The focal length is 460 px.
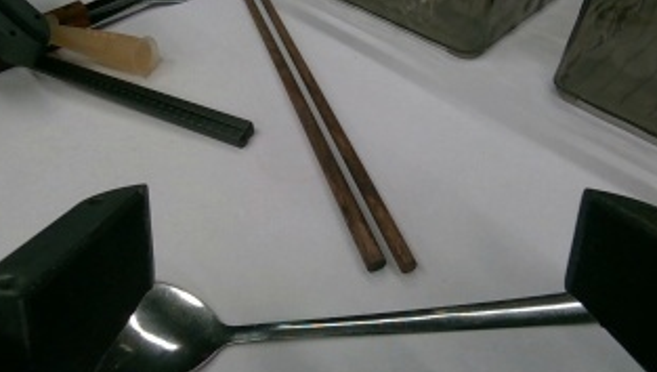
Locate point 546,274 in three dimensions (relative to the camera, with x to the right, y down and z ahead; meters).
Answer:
(0.071, 0.029, 0.152)

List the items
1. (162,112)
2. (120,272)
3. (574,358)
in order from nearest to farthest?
(120,272)
(574,358)
(162,112)

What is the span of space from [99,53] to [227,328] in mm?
169

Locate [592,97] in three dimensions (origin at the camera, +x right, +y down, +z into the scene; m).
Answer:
(0.112, -0.038, 0.195)

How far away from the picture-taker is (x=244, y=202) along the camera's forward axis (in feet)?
0.593

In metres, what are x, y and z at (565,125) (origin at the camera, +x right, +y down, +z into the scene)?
(0.100, -0.026, 0.194)

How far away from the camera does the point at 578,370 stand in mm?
133

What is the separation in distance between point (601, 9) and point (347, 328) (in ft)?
0.497

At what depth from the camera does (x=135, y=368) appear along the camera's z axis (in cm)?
13.9

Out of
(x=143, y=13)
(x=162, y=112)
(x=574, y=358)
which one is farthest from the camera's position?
(x=143, y=13)

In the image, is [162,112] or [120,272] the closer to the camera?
[120,272]

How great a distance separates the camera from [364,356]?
0.459ft

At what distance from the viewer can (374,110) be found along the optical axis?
20.9cm

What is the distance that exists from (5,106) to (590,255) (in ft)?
0.890

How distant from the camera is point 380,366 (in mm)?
138

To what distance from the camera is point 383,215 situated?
0.167 meters

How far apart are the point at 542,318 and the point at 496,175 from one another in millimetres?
58

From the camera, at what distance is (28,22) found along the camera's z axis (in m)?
0.217

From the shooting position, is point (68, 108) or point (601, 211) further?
point (68, 108)

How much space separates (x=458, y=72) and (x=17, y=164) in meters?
0.212

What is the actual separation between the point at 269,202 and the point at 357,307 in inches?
2.17

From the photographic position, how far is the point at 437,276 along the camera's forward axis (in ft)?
0.509

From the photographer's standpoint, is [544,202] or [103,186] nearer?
[544,202]
